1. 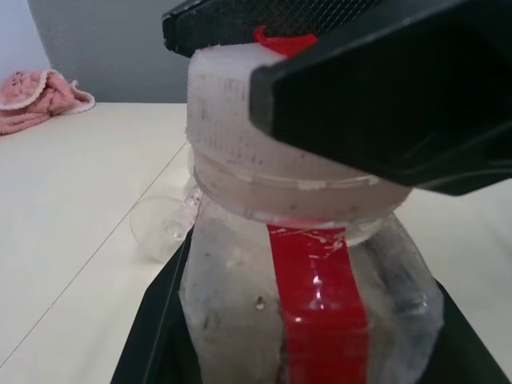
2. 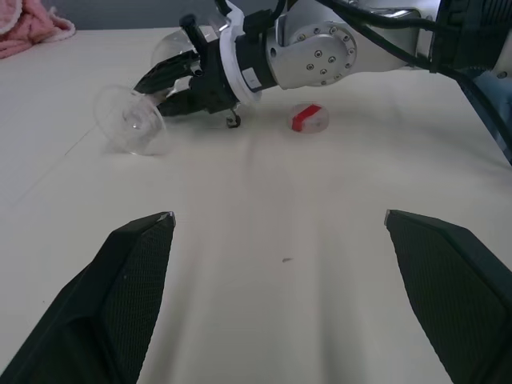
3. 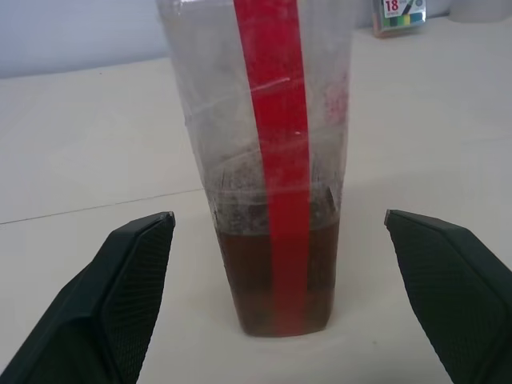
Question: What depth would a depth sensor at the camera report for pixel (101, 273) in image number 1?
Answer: 251 millimeters

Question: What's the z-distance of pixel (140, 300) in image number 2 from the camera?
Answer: 74 millimeters

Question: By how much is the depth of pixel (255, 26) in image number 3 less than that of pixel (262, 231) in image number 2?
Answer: 137 millimeters

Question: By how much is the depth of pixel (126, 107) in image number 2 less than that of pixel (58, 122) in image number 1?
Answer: 269 millimeters

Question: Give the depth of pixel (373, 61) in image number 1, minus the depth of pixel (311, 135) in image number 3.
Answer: -43 millimeters

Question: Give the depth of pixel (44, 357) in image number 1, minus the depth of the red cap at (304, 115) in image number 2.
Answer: -100 millimeters

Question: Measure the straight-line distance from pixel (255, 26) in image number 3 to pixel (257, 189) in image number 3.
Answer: 45 millimeters

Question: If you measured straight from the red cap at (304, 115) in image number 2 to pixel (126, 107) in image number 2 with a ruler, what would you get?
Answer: 170 millimeters

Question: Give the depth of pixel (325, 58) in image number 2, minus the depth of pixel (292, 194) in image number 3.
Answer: 146 millimeters

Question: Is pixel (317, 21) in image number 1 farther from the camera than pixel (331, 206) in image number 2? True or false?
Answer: False

